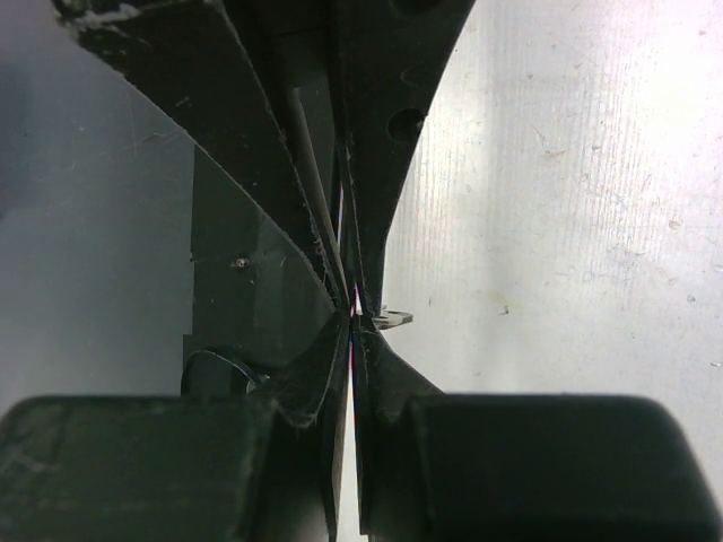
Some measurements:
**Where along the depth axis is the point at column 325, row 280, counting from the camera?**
13.3cm

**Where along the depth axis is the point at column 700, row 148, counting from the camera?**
24.3cm

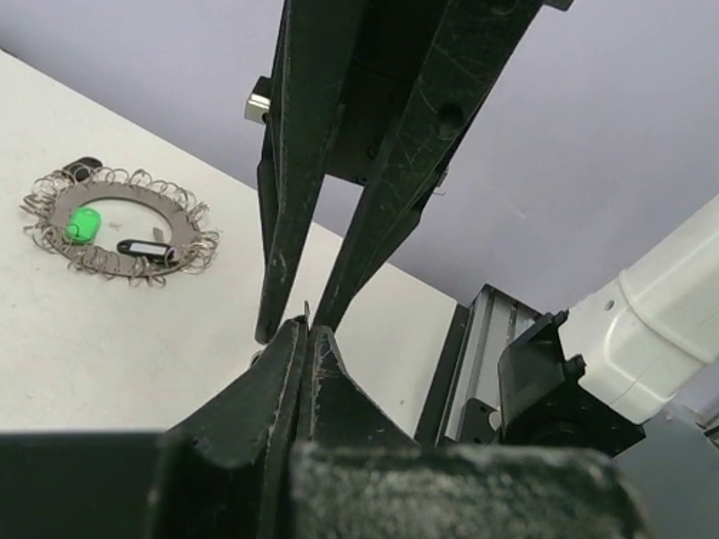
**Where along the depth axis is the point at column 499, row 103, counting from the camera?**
57.9cm

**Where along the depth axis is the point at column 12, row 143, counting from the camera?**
52.8cm

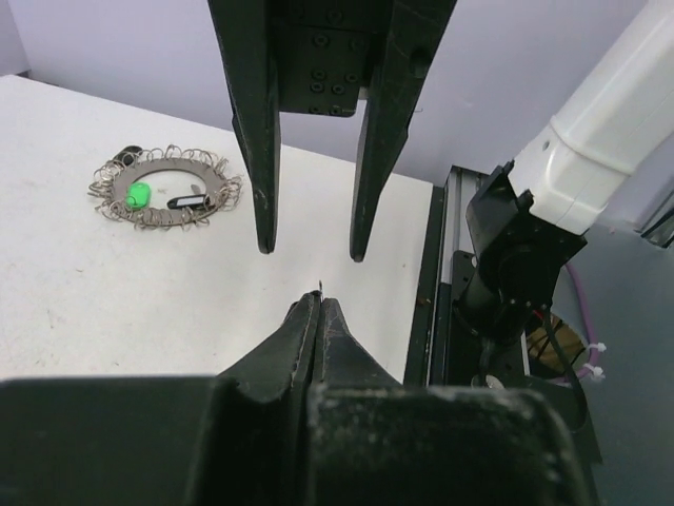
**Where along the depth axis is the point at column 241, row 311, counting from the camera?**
37.7cm

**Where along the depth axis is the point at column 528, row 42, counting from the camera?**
50.3cm

